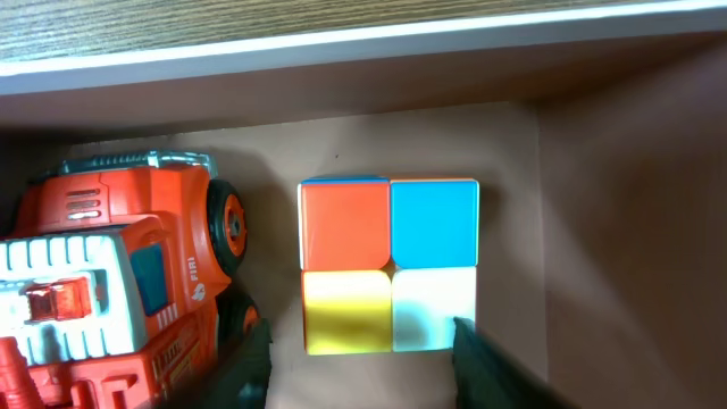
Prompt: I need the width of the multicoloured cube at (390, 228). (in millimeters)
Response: 48 millimeters.

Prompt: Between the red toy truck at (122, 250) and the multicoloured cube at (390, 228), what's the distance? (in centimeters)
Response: 6.7 centimeters.

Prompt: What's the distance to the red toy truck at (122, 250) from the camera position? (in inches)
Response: 3.5 inches.

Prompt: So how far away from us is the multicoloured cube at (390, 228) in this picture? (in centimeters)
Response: 10.1 centimeters.

